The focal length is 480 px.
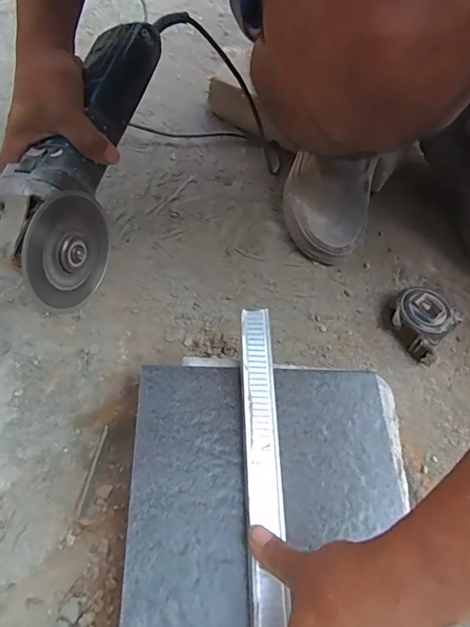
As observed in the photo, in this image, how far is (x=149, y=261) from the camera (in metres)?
0.586

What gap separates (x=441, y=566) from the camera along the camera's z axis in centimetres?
25.5

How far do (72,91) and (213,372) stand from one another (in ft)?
0.897

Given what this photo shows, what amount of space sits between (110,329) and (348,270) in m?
0.311

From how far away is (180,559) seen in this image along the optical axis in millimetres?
379

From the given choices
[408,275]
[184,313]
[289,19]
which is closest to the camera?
[289,19]

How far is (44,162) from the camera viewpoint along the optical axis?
0.362 m

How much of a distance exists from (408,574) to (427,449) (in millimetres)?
290

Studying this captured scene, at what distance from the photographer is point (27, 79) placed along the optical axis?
362 millimetres

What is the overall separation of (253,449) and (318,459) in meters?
0.058

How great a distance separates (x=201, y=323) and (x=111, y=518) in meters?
0.221

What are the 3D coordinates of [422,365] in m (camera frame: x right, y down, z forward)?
(0.213, 0.057, 0.575)

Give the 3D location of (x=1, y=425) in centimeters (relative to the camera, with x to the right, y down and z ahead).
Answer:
(-22.9, 10.8, 46.6)

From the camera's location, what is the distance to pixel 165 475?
1.322 feet

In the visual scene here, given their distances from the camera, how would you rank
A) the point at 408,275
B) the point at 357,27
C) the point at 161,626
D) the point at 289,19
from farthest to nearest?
the point at 408,275
the point at 161,626
the point at 289,19
the point at 357,27

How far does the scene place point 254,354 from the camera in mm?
444

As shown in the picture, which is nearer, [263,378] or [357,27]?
[357,27]

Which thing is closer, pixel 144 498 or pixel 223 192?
pixel 144 498

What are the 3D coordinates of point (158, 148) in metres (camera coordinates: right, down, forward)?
(-0.117, -0.253, 0.698)

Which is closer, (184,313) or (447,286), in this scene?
(184,313)

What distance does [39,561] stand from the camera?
43.0cm

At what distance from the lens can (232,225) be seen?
641 mm

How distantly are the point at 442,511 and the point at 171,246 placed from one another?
435 mm
